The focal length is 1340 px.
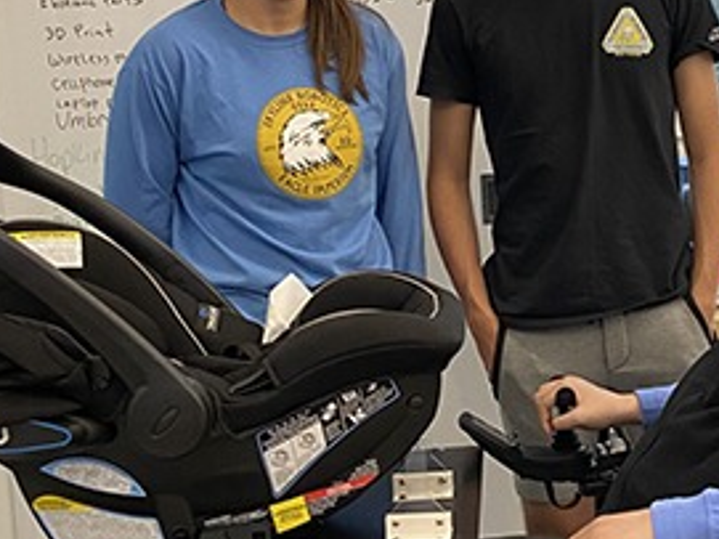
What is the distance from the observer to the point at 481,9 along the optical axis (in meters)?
2.30

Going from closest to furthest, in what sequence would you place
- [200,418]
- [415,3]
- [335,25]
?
1. [200,418]
2. [335,25]
3. [415,3]

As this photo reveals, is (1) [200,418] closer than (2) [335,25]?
Yes

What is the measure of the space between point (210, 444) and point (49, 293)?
209 millimetres

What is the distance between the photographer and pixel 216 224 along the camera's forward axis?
6.71 feet

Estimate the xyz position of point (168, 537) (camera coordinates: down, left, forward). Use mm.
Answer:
(264, 186, 1360)

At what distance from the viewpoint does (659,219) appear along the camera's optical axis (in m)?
2.24

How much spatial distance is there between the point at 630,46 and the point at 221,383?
1.18 m

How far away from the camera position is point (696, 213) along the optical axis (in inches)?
94.0

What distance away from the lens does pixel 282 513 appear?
1.36 meters

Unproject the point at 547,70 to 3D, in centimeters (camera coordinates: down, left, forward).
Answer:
(-34, -32, 224)

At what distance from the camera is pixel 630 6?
7.33ft

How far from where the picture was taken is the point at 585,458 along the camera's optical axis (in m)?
1.76

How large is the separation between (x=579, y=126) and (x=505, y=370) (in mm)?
441

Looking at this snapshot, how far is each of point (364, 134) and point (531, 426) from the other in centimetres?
61

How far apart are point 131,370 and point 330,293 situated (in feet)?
0.96

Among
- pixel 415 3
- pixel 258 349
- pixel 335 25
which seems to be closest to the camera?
pixel 258 349

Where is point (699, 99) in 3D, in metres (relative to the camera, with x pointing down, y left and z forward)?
(-0.30, -0.60, 2.32)

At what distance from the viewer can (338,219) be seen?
2.05m

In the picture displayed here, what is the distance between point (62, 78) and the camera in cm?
303

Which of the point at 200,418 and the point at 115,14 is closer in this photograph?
the point at 200,418

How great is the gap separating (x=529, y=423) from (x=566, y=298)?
0.24 m

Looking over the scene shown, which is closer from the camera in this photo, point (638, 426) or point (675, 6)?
point (638, 426)
